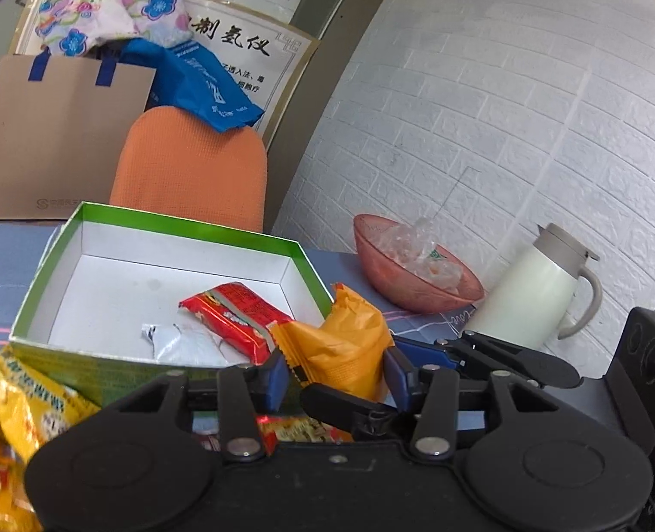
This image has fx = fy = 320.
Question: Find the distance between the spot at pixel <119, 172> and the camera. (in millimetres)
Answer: approx. 507 millimetres

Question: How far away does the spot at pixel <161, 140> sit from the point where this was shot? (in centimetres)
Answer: approx. 54.0 centimetres

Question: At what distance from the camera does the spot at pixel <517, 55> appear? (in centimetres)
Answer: approx. 49.2 centimetres

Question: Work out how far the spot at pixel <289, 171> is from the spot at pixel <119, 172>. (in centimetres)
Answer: approx. 66.6 centimetres

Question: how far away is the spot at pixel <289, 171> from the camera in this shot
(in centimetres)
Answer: approx. 109.7 centimetres

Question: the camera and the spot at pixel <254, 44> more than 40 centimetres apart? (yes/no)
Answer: yes

